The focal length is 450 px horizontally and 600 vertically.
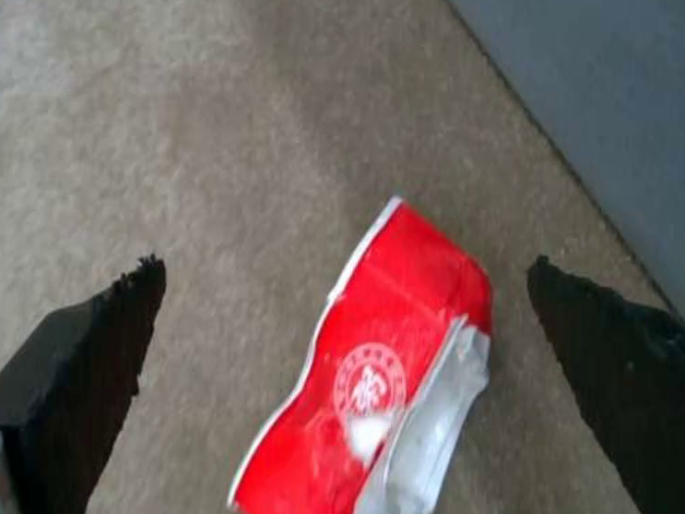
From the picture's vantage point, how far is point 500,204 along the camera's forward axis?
0.29m

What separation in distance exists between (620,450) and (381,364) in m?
0.15

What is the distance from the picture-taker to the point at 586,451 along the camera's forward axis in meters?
0.25

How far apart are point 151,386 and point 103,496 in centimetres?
5.7

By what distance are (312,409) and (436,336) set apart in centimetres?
7.2

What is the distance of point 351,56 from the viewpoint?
13.77 inches

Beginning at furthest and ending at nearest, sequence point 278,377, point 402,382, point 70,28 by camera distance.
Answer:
point 70,28 → point 278,377 → point 402,382

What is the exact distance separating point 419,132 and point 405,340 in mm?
130

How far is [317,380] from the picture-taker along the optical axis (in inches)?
9.66

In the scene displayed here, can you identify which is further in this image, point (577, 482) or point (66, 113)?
point (66, 113)

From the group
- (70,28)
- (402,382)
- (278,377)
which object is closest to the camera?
(402,382)

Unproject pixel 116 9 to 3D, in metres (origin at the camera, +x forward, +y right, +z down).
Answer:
(0.400, -0.207, -0.169)

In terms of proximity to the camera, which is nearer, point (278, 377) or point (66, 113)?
point (278, 377)

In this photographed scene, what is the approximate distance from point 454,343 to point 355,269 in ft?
0.21

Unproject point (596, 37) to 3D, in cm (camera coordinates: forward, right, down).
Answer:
(20.5, 11.1, -7.2)

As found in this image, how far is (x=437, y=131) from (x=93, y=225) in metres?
0.26

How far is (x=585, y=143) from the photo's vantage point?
9.77 inches

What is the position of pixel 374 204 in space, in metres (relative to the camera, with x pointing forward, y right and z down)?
(0.306, 0.021, -0.026)

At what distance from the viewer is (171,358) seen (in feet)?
0.94

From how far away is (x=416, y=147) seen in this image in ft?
1.04

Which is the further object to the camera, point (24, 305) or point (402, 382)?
point (24, 305)

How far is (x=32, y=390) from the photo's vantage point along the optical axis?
0.236 feet

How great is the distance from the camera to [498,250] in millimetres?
287
